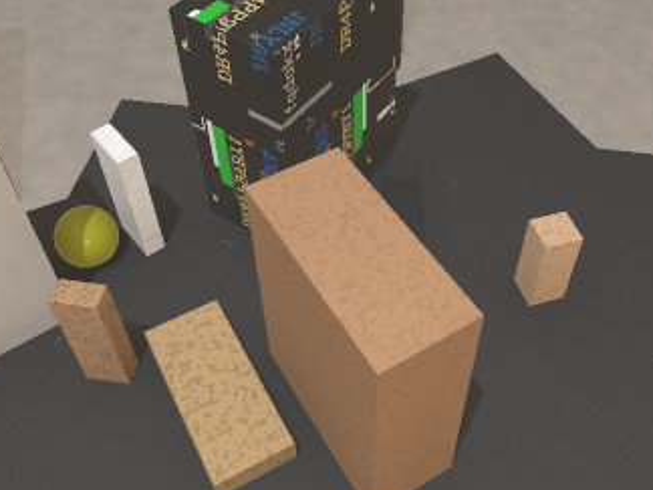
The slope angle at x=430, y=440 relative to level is 90°.
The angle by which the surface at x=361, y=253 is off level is 0°.
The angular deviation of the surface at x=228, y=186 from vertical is 0°.
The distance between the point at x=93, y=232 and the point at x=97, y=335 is 9.1 cm.
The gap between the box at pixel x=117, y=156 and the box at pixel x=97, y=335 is 7.7 cm.
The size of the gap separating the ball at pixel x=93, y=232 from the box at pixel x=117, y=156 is 0.7 cm.
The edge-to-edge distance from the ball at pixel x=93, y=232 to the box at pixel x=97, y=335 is 5.9 cm.
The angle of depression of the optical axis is 51°.
